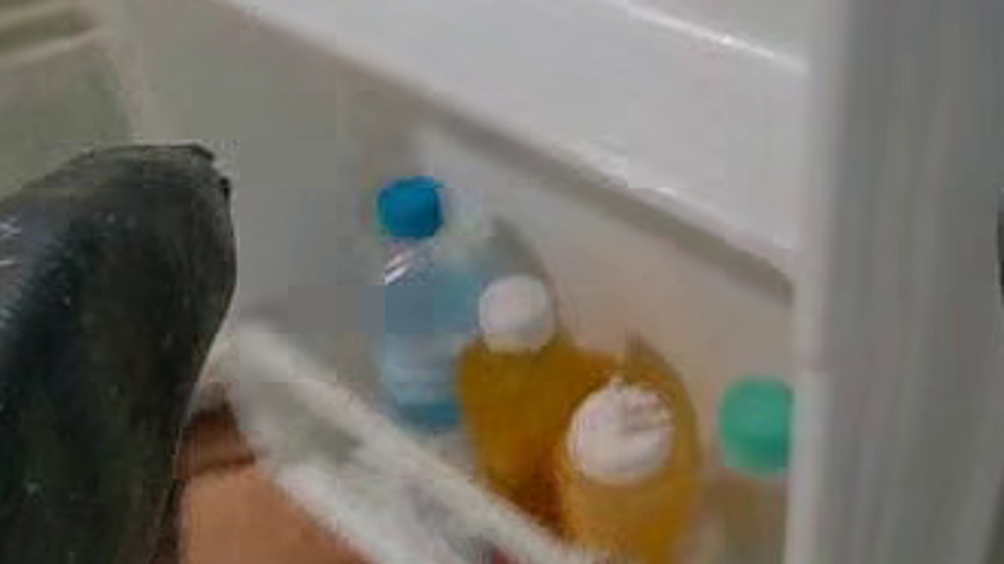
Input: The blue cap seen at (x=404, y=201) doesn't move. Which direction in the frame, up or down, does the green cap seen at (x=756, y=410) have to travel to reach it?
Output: up
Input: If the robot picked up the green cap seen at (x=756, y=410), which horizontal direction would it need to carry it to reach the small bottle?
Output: left
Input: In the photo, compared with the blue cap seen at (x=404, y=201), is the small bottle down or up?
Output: down
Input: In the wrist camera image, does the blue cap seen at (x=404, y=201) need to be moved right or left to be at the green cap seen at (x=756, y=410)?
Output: right
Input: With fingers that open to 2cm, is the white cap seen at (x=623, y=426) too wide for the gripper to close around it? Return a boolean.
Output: true
